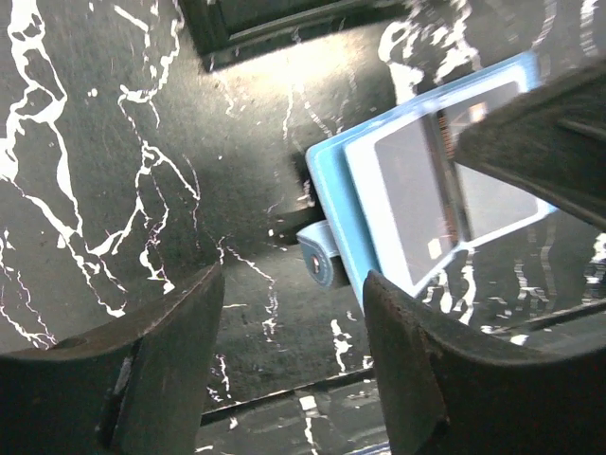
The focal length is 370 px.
Which has the lower depth value, the spot at [408, 431] or the spot at [467, 271]?
the spot at [408, 431]
Of the spot at [433, 381] and the spot at [603, 201], which has the smaller depth?
the spot at [433, 381]
How far away from the viewer does the spot at [125, 112] sit (mm)? Roughly is fine.
about 192 mm
I'd like the distance from the camera to the spot at [319, 163]. Use mm. Roughly is fine.
about 182 mm
I want to know how far the spot at [264, 282] is from the camera. Use mm. Roughly is fine.
about 230 mm
How far off is the spot at [125, 112] from the spot at [433, 381] (mm)? Roughly is fine.
about 190 mm
